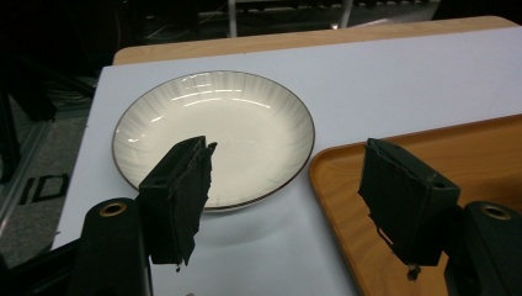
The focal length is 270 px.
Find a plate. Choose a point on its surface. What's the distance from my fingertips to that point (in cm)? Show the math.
Where the fingertips would meet: at (285, 163), depth ≈ 11.2 cm
Plate: at (246, 123), depth ≈ 28.1 cm
Ahead = object depth - fingertip depth = 28.1 - 11.2 = 16.9 cm
Right of the fingertips ≈ -2.4 cm
Down from the fingertips ≈ -3.1 cm
Distance = √(ahead² + right² + down²) = √(16.9² + (-2.4)² + (-3.1)²) = 17.3 cm
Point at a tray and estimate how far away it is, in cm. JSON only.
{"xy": [486, 153], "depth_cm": 26.6}
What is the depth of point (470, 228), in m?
0.061
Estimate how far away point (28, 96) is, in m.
1.063
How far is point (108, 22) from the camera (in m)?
1.103
